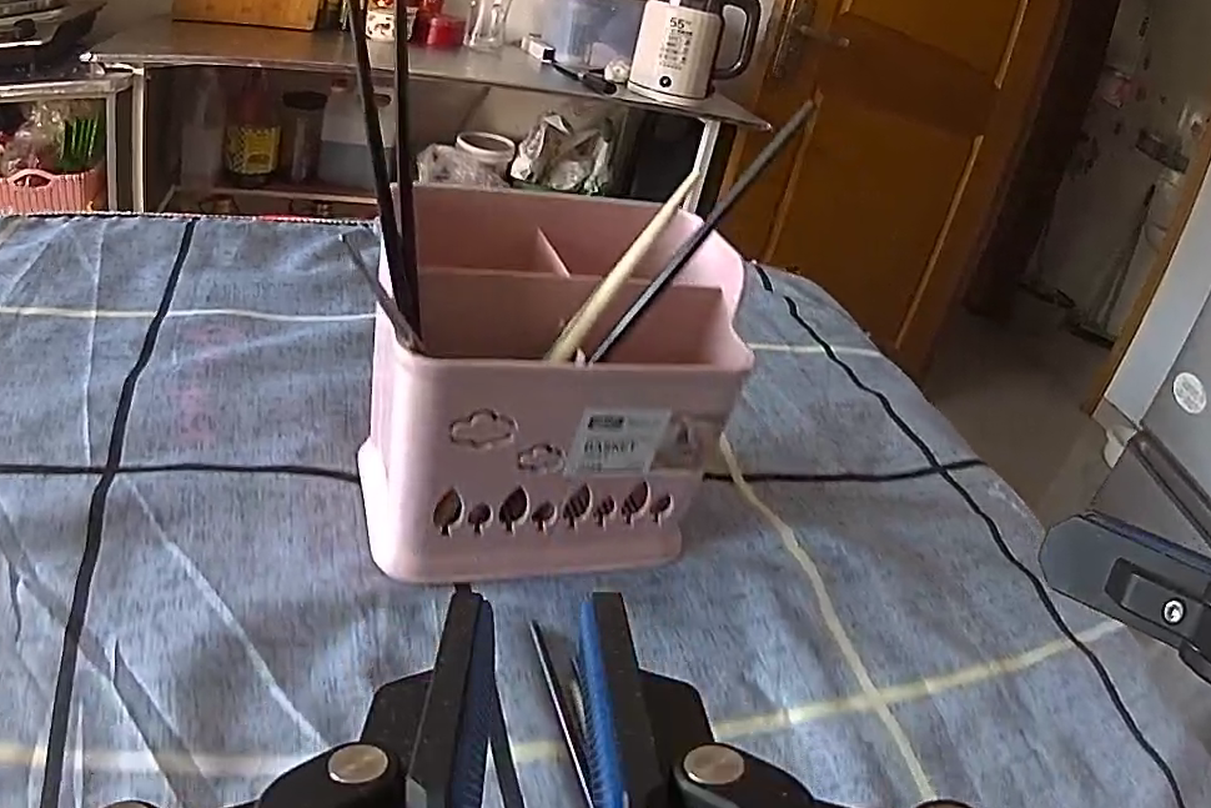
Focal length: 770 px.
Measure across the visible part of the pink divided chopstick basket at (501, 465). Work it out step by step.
Actual size ≈ 17.2 cm
Edge pixels: (538, 575), (576, 197)
Size in pixels = √((576 - 538)² + (575 - 197)²) = 380 px
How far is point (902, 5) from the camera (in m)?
1.315
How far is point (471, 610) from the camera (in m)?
0.117
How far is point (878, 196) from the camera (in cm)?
159.8
